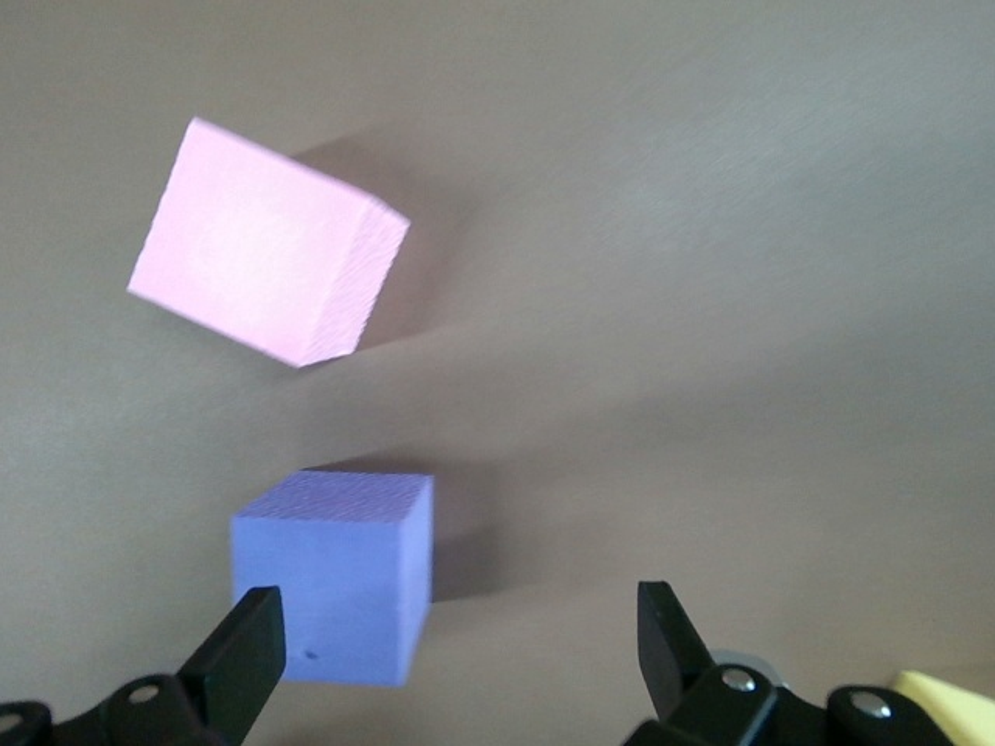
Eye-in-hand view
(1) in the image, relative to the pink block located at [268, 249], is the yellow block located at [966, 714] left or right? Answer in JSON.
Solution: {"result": "right"}
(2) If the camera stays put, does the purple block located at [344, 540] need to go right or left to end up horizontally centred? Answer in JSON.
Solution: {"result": "right"}
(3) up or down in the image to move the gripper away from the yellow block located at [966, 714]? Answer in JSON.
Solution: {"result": "up"}
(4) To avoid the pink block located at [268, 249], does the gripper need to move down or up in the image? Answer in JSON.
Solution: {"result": "down"}
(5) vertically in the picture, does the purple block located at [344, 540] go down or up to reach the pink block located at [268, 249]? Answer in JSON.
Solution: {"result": "up"}
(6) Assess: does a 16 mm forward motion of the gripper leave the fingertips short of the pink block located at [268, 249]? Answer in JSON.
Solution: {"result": true}
